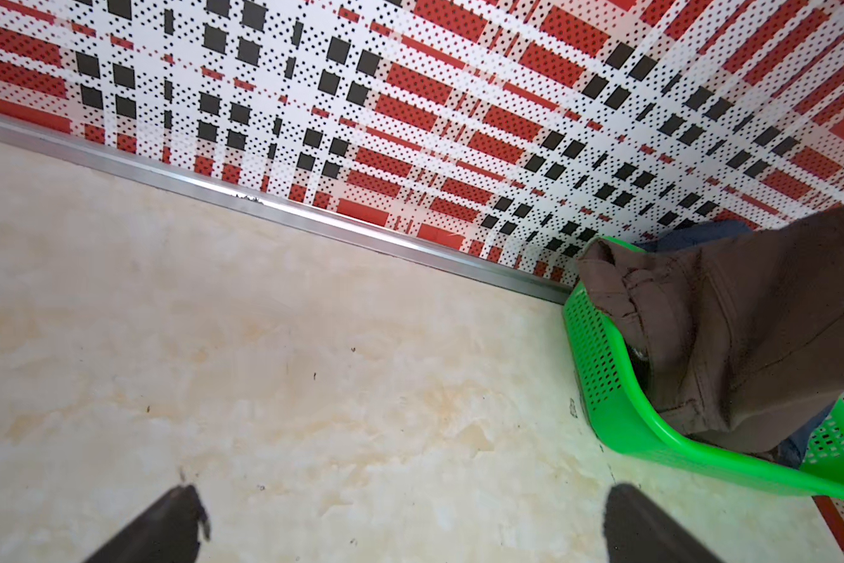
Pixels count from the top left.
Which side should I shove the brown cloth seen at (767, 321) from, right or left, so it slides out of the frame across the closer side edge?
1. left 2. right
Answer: 1
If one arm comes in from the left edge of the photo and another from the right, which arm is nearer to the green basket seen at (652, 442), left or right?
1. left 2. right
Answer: 2
